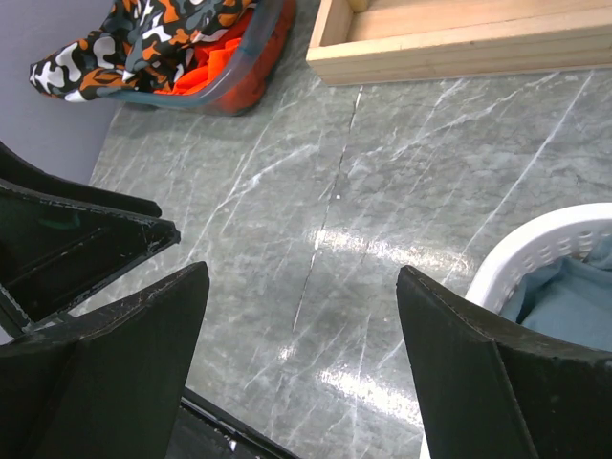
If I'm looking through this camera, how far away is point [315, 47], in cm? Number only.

40.3

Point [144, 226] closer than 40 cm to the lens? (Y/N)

Y.

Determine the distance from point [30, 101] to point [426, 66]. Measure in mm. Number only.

628

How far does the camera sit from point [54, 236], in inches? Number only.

7.0

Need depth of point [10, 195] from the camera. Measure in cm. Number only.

16.5

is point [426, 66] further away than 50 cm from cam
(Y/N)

N.

